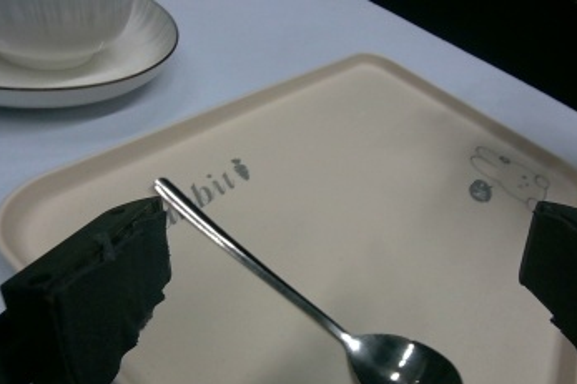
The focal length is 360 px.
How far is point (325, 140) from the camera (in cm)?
28.1
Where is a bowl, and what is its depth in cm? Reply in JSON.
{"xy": [47, 34], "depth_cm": 20.1}
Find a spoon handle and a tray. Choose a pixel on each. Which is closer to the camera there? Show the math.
Spoon handle: at (167, 190), depth ≈ 20.4 cm
Tray: at (368, 183), depth ≈ 26.0 cm
Compare the depths: 20.4 < 26.0
Closer to the camera: spoon handle
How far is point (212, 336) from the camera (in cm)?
15.6
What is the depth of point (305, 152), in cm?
26.4
